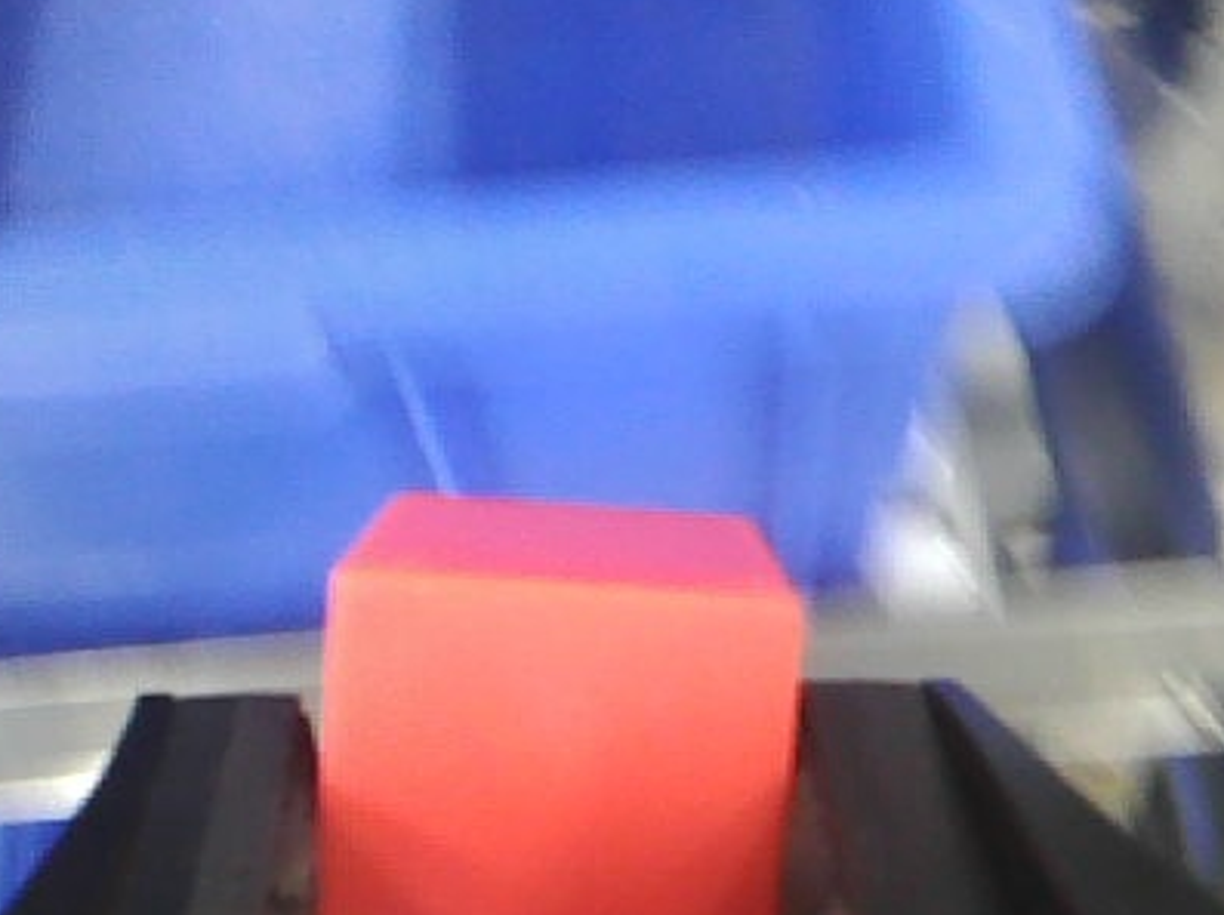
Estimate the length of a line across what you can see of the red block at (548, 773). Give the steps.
Physical span ≈ 3.1 cm
Edge pixels: (321, 757), (788, 791)
Span in pixels = √((788 − 321)² + (791 − 757)²) = 468 px
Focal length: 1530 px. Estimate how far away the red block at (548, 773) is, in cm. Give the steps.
Depth = focal length × physical span / span in pixels = 1530 × 3.1 / 468 = 10.1 cm
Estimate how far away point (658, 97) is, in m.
0.467
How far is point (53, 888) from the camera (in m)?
0.087
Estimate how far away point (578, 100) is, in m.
0.470
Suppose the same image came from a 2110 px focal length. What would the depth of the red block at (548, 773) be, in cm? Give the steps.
Depth = focal length × physical span / span in pixels = 2110 × 3.1 / 468 = 14.0 cm
